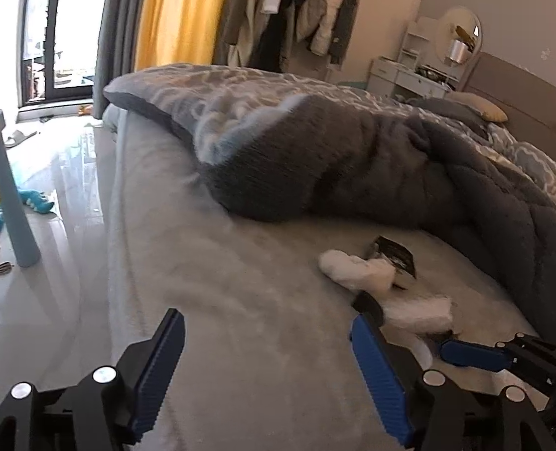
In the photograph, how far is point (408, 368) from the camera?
8.0 cm

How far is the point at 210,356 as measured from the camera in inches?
7.72

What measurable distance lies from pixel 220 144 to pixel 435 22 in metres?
2.597

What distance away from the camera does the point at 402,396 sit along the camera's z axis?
0.070 m

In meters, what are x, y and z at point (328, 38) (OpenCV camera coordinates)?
(0.338, -1.224, 1.713)

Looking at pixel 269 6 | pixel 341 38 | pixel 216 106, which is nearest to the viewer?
pixel 216 106

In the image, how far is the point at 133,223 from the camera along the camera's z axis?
0.314 m

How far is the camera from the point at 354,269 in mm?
271

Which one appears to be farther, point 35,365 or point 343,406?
point 35,365

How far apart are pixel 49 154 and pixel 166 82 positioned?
106.1 centimetres

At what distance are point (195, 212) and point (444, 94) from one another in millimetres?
2017

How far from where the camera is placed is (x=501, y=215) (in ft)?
1.177

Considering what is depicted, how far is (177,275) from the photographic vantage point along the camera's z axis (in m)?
0.252

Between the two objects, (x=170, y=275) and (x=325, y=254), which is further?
(x=325, y=254)

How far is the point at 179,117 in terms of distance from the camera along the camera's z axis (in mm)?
457

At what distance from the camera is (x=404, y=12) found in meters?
1.946

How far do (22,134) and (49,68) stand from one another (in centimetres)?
63.6

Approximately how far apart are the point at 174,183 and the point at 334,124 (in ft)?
0.687

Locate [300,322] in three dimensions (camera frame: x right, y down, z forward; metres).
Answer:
(0.018, 0.077, 0.236)

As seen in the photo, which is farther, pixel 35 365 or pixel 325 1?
pixel 325 1

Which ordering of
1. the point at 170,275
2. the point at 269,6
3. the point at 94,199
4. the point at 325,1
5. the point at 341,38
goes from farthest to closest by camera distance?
1. the point at 341,38
2. the point at 325,1
3. the point at 269,6
4. the point at 94,199
5. the point at 170,275

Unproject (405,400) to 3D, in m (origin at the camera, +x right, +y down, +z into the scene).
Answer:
(0.035, 0.047, 0.068)

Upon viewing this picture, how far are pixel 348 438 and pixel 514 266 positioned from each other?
0.355 metres
